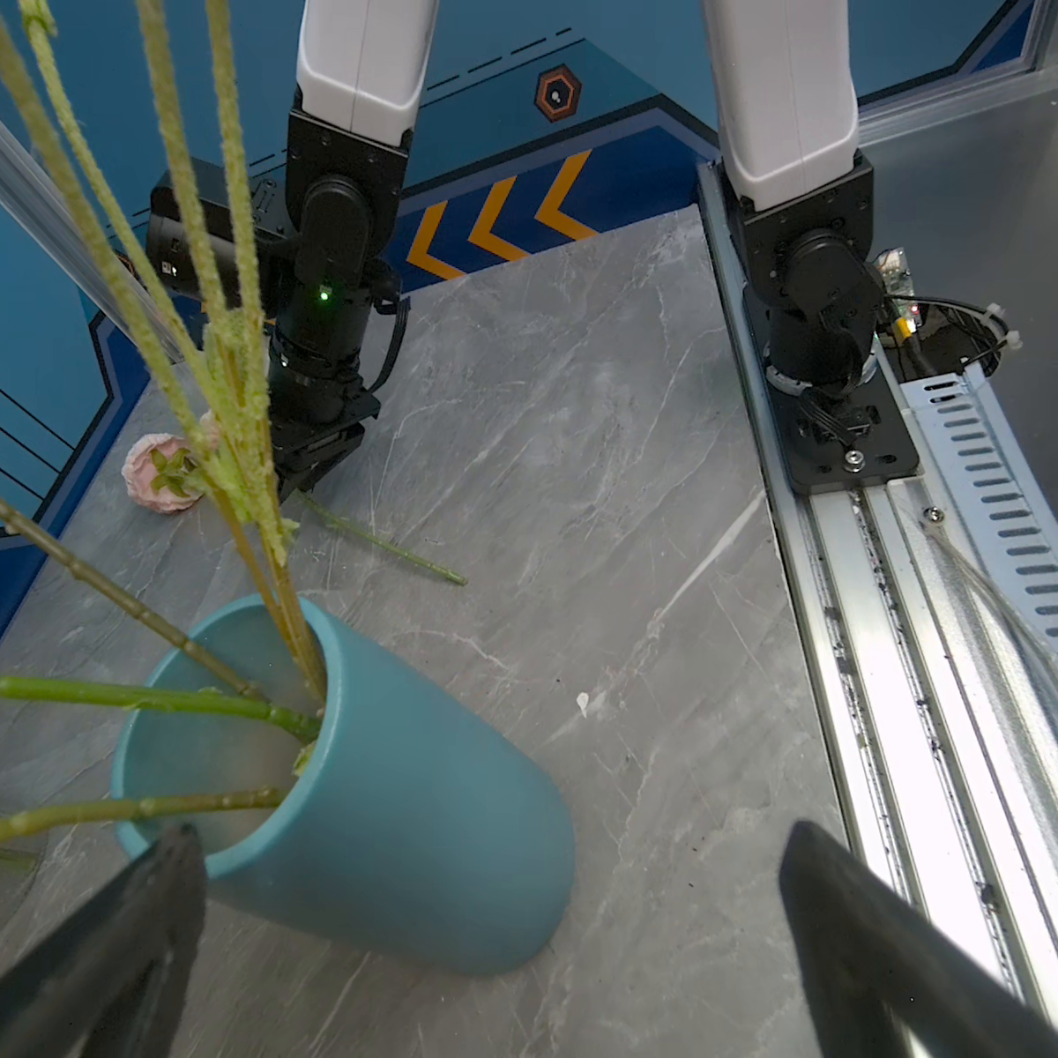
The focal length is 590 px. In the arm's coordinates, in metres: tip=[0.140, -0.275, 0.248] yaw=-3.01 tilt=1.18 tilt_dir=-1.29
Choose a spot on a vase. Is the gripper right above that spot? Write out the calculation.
Vase: pixel (402, 825)
Where the gripper would land: (674, 976)
Offset right in the picture ≈ -0.050 m
Offset up in the picture ≈ 0.024 m
Picture right, in the arm's axes = (cos(yaw), sin(yaw)) = (cos(-3.01), sin(-3.01)) = (-0.991, -0.131)
Picture up, in the arm's axes = (-sin(yaw), cos(yaw)) = (0.131, -0.991)
Move = offset right * picture right + offset up * picture up = -0.050 * (-0.991, -0.131) + 0.024 * (0.131, -0.991) = (0.053, -0.017) m
Target = tip + move = (0.140, -0.275) + (0.053, -0.017) = (0.193, -0.292) m
Distance to move = sqrt(0.053^2 + (-0.017)^2) = 0.056 m
Lined up (within 0.02 m)? 0.056 >= 0.02, so no
